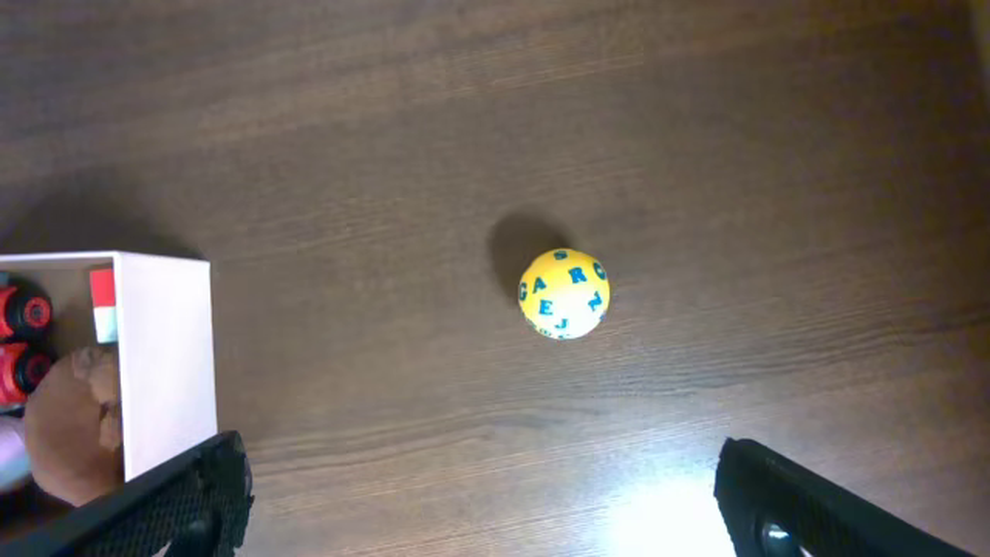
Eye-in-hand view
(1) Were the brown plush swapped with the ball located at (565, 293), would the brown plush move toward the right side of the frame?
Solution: yes
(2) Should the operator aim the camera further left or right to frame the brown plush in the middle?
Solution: left
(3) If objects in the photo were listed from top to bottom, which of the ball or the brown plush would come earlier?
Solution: the ball
